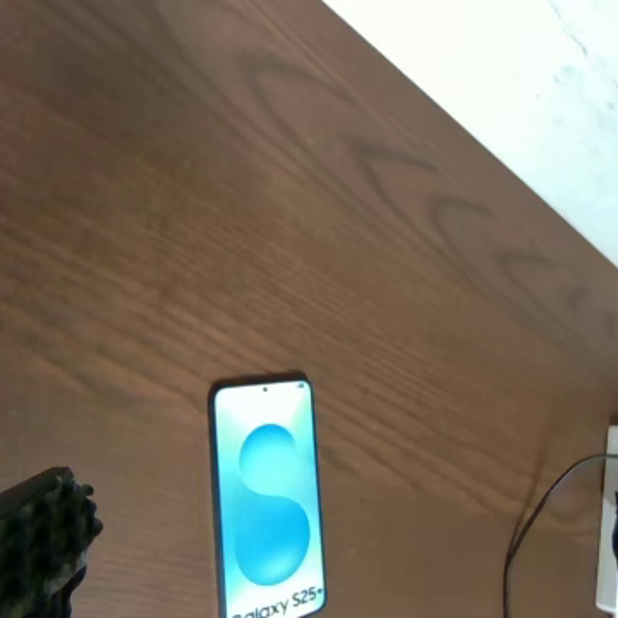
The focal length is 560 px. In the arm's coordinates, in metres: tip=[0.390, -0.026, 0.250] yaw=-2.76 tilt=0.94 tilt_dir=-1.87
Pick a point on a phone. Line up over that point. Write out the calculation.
Phone: pixel (265, 481)
Spot straight below the gripper: (31, 453)
Error right in the image: about 0.136 m
Error up in the image: about -0.019 m
Image right, in the arm's axes = (cos(yaw), sin(yaw)) = (cos(-2.76), sin(-2.76)) = (-0.928, -0.372)
Image up, in the arm's axes = (-sin(yaw), cos(yaw)) = (0.372, -0.928)
Move = error right * image right + error up * image up = 0.136 * (-0.928, -0.372) + (-0.019) * (0.372, -0.928) = (-0.133, -0.033) m
New position = tip + move = (0.390, -0.026) + (-0.133, -0.033) = (0.257, -0.059) m
Distance to move = sqrt((-0.133)^2 + (-0.033)^2) = 0.137 m
Lined up before the move (within 0.02 m)? 0.137 >= 0.02, so no
